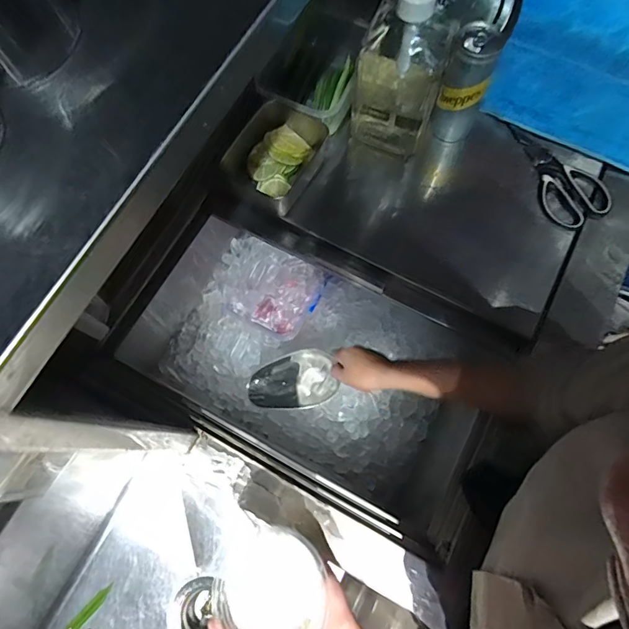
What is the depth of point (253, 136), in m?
0.57
